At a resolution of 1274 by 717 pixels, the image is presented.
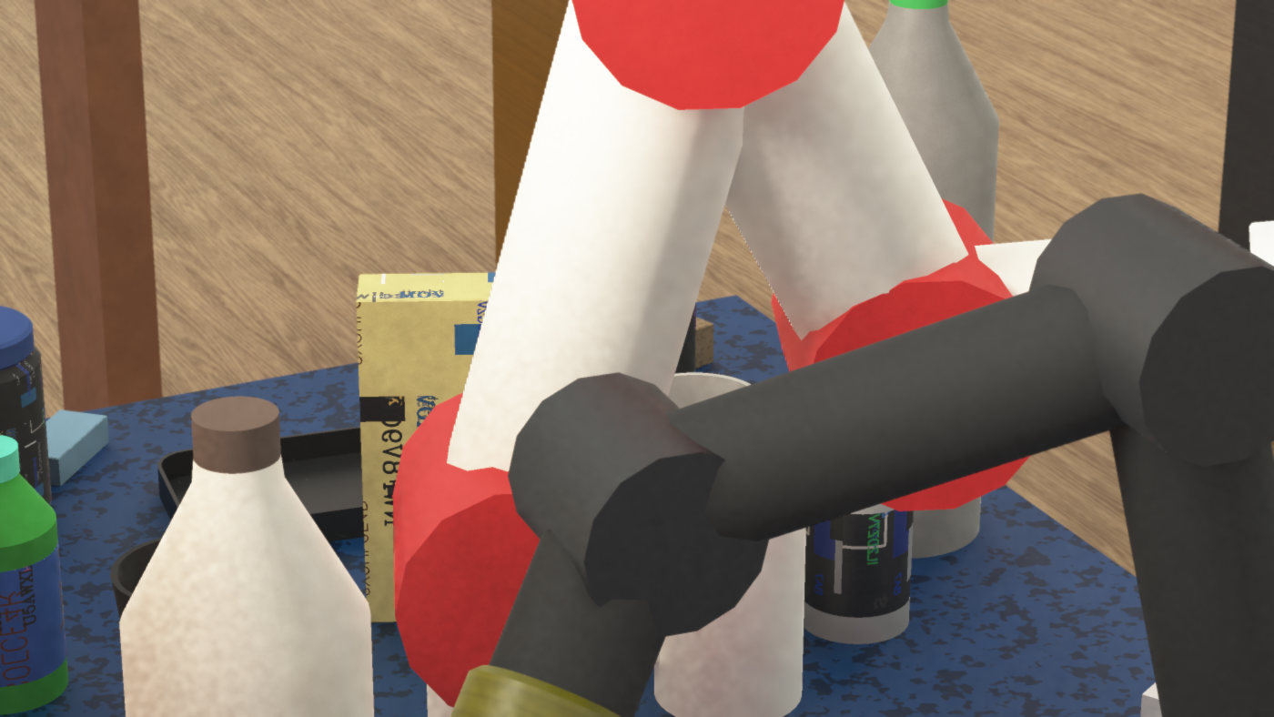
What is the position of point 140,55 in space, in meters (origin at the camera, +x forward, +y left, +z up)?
(3.156, 0.497, 0.303)

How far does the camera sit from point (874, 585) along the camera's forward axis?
1.582 metres

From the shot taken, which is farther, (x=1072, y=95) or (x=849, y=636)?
(x=1072, y=95)

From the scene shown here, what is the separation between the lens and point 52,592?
1521mm

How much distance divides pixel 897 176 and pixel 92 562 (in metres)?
0.613

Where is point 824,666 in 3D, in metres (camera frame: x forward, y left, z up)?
(1.572, -0.094, -0.153)

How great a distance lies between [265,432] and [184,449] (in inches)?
29.60

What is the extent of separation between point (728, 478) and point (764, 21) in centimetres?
21.1

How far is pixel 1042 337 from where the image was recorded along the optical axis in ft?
3.219

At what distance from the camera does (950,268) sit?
4.178 ft

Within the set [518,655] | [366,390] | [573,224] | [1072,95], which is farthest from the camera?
[1072,95]

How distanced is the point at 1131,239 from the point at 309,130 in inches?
141.79

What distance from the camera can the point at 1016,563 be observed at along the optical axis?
5.508 feet

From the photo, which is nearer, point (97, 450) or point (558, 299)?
point (558, 299)

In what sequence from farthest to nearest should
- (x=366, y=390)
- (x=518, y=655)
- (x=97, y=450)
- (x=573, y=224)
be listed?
(x=97, y=450) > (x=366, y=390) > (x=573, y=224) > (x=518, y=655)

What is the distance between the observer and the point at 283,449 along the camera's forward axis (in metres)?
1.787

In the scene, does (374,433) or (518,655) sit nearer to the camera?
(518,655)

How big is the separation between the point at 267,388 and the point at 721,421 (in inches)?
35.94

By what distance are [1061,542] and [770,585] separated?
0.885ft

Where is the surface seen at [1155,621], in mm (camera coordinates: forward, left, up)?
(1029, -169, -86)

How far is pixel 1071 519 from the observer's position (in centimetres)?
332.6

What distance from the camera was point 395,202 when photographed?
4.235 m

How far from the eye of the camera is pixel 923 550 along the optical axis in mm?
1684
